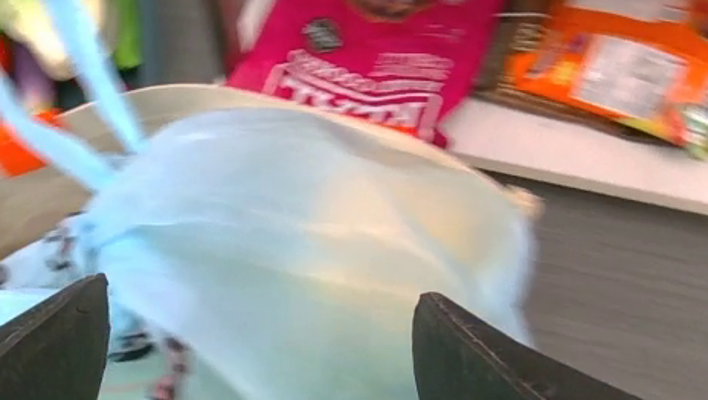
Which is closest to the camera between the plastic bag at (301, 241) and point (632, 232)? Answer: plastic bag at (301, 241)
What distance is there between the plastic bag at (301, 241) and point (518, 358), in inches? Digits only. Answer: 4.6
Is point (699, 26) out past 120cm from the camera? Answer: nope
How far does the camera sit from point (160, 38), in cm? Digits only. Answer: 64.7
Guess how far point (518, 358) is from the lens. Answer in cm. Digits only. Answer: 10.3
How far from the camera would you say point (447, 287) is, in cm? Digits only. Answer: 21.4
